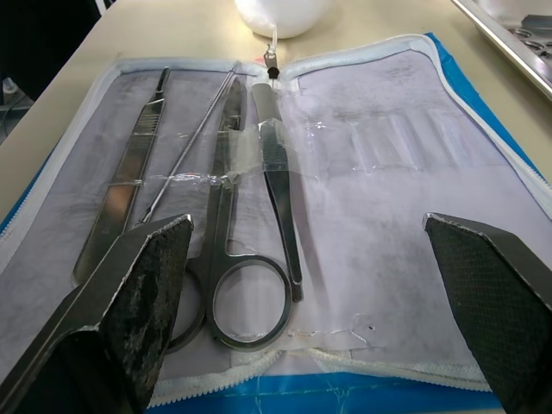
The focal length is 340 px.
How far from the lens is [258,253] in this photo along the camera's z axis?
0.101 meters

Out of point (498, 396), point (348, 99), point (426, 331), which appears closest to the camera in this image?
point (498, 396)

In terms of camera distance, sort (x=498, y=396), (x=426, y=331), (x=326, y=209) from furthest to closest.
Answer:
(x=326, y=209)
(x=426, y=331)
(x=498, y=396)

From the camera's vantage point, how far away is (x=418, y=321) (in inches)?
3.38

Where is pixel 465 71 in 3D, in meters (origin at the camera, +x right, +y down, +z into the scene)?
(0.093, -0.065, 0.164)

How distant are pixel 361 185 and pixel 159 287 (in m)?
0.073

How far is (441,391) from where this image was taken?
0.075 metres

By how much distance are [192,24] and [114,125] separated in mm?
127

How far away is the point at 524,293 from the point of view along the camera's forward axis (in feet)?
0.196

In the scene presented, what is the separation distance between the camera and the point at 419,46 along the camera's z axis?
0.170m

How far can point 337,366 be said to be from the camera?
81 mm

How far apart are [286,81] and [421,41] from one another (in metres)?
0.074

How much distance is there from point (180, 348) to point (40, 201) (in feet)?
0.233

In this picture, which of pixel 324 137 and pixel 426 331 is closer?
pixel 426 331

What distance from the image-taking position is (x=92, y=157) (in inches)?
5.06

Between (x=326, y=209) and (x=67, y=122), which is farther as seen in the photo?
(x=67, y=122)

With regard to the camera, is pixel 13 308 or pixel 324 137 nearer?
pixel 13 308

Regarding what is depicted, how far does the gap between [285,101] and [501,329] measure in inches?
4.55

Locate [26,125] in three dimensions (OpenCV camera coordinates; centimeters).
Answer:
(-10.9, -3.4, 14.6)

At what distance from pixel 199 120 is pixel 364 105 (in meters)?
0.069

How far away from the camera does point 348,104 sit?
0.142 metres

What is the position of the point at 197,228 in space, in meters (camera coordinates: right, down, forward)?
(-0.024, 0.008, 0.106)

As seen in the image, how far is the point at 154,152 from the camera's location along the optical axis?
12.9 cm
